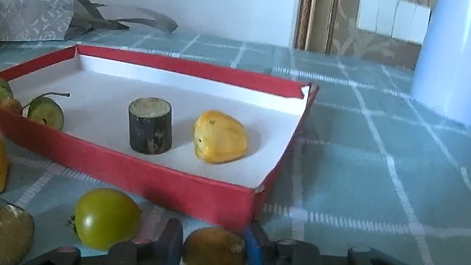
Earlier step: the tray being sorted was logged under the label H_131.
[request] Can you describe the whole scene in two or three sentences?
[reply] A shallow red box with a white interior sits on a teal cloth with pale checked lines, holding a dark cylindrical chunk, a yellow-orange piece and a greenish item at the left. More rounded, fruit-like items lie on the cloth in front of the box, where dark gripper fingers reach in at the bottom edge. A pale cylindrical object stands on the right.
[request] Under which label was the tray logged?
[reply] It was logged under H_131.
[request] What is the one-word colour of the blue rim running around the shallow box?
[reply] Red
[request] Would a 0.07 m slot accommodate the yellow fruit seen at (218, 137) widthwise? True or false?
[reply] true
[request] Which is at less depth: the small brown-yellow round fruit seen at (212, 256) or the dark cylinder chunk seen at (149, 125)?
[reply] In this photo, of the small brown-yellow round fruit seen at (212, 256) and the dark cylinder chunk seen at (149, 125), the one closer to the camera is the small brown-yellow round fruit.
